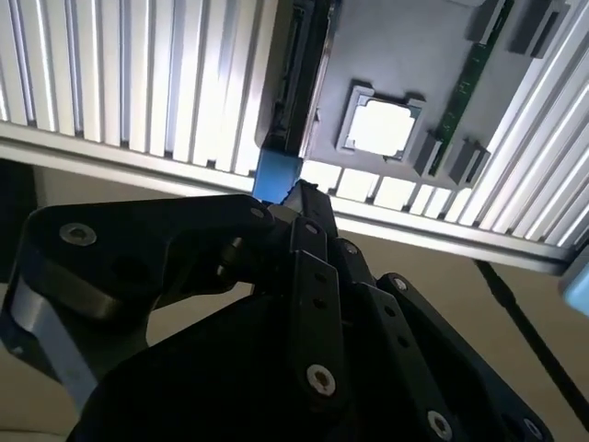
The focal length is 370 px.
- sensor-to-spot at (x=274, y=53) distance: 283 millimeters
- the spot at (x=117, y=35) distance to camera: 279 millimeters
- nearest pick (the spot at (x=107, y=270), the spot at (x=236, y=86)): the spot at (x=107, y=270)
- point-to-point distance the spot at (x=449, y=168)–the spot at (x=505, y=78): 82 millimeters
